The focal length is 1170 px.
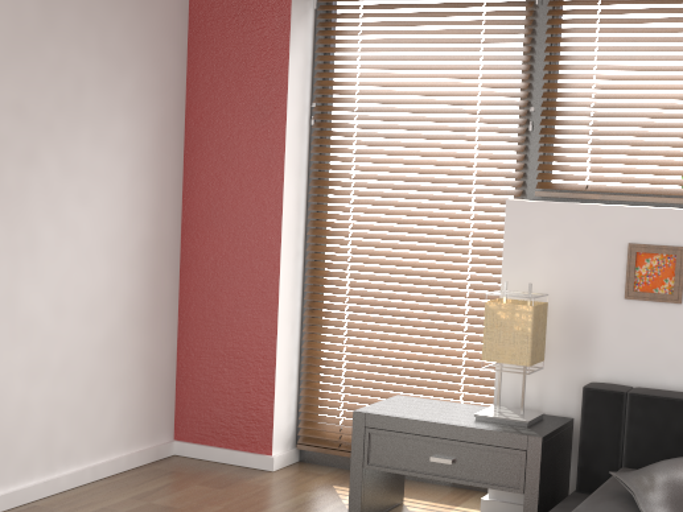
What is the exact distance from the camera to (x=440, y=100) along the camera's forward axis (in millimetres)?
4758

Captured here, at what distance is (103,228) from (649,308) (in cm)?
211

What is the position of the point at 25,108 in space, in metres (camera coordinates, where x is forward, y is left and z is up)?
(4.19, 1.12, 0.52)

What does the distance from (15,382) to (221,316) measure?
106 centimetres

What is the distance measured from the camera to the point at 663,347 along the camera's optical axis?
4.11 meters

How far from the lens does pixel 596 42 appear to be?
4450 mm

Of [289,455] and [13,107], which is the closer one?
[13,107]

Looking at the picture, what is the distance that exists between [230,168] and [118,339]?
87 cm

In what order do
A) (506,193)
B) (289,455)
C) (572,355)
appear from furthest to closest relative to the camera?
(289,455) > (506,193) > (572,355)

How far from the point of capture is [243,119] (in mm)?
4958

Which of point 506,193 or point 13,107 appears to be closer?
point 13,107

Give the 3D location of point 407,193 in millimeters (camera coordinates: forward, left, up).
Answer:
(4844, -273, 258)

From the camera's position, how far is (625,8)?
443 centimetres

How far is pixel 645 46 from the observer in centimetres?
440

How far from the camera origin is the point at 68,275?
446 centimetres

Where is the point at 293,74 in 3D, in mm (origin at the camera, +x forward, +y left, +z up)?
(4896, 197, 753)

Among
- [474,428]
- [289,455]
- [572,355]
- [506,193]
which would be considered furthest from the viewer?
[289,455]

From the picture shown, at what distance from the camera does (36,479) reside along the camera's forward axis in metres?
4.37

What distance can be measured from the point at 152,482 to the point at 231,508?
0.48 meters

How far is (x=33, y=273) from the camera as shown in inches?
169

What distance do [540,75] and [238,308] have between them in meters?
1.59

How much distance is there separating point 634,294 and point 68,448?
7.27ft
